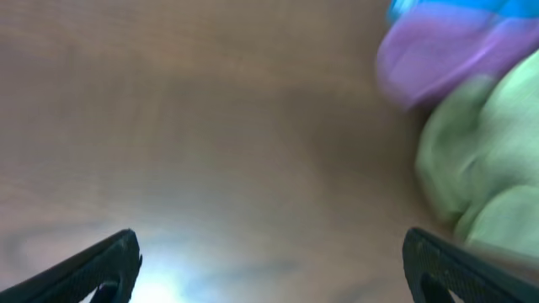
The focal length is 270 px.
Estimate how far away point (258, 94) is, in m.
0.315
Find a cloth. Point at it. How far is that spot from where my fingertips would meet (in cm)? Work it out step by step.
Where the fingertips would meet: at (266, 250), depth ≈ 9.5 cm
Cloth: at (477, 154), depth ≈ 24.2 cm
Forward = object depth − fingertip depth = 24.2 − 9.5 = 14.7 cm
Right of the fingertips ≈ 18.9 cm
Down from the fingertips ≈ -3.1 cm
Total distance = √(forward² + right² + down²) = √(14.7² + 18.9² + (-3.1)²) = 24.1 cm
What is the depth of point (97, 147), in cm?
30.3
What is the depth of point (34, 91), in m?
0.325
